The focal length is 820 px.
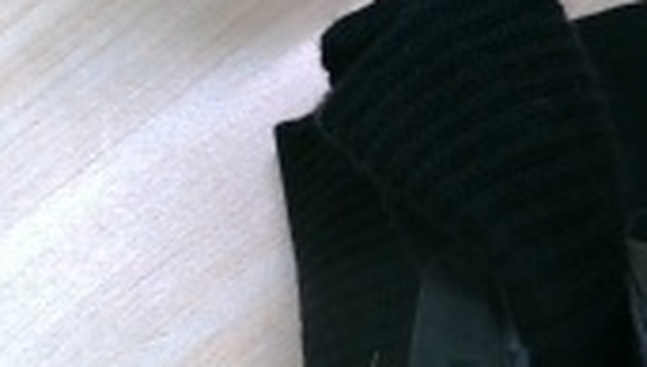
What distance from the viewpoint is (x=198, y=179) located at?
0.609 ft

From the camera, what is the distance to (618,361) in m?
0.086

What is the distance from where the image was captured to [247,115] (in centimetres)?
18.9

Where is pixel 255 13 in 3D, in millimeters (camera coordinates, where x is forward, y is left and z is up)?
(193, 14, 38)

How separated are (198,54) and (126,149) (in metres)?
0.026

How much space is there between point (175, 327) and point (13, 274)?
33 millimetres

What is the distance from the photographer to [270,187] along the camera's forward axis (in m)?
0.187

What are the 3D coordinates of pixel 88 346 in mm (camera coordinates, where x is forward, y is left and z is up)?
(177, 47, -34)

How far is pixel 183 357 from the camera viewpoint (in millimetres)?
179

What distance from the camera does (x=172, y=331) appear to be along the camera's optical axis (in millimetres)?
179

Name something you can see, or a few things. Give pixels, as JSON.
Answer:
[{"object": "sock", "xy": [486, 145]}]

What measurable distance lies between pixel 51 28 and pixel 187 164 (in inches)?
1.55

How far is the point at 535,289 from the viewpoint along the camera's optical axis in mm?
87

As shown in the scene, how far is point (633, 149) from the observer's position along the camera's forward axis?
0.624 ft
